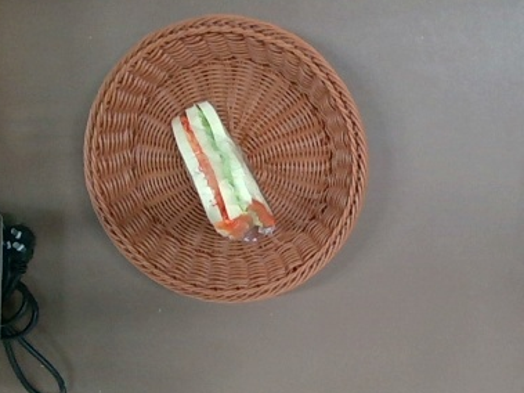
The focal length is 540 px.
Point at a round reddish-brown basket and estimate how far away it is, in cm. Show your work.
Location: (282, 103)
Endpoints: (124, 57), (328, 261)
Size in the image = √((328 − 124)² + (261 − 57)²) = 288 px
Real size ≈ 28.9 cm
Distance = focal length × real size ÷ size in the image = 540 × 28.9 ÷ 288 = 54.2 cm
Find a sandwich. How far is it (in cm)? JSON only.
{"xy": [237, 209], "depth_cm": 48.7}
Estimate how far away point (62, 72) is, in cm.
58.5
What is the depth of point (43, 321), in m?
0.654
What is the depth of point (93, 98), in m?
0.592
